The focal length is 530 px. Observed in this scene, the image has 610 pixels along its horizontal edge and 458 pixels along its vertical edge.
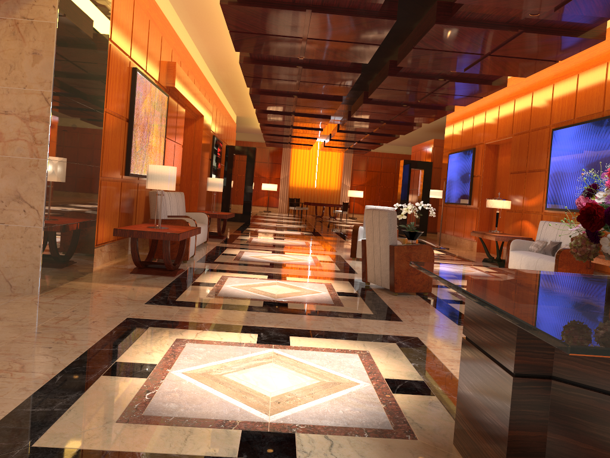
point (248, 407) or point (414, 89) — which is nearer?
point (248, 407)

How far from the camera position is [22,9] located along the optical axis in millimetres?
4587

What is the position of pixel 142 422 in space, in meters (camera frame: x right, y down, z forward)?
(-0.72, 0.95, 2.34)

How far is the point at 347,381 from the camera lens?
306 centimetres

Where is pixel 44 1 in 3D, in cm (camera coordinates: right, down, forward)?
(-226, -179, 459)

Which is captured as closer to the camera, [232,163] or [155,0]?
[155,0]

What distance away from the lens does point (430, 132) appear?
22.7 m

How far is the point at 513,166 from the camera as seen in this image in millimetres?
11042

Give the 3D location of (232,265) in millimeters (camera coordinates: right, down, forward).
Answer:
(-1026, 804, 7421)

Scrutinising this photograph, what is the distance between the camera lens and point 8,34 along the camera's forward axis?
4587 millimetres

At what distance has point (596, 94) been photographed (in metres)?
8.28

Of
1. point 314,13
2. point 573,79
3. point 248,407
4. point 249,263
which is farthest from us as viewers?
point 573,79

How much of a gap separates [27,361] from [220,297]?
89.5 inches

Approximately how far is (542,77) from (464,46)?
3.66 m

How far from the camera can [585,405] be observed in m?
1.77

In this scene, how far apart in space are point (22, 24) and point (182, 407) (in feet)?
12.4

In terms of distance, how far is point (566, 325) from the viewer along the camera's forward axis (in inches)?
59.7

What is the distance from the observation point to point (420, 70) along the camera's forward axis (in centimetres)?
920

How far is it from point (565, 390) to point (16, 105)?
15.3ft

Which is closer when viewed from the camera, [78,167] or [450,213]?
[78,167]

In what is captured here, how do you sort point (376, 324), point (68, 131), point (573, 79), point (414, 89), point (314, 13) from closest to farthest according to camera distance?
point (376, 324) < point (68, 131) < point (314, 13) < point (573, 79) < point (414, 89)

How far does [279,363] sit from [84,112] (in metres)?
3.51

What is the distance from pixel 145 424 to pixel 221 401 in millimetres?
425
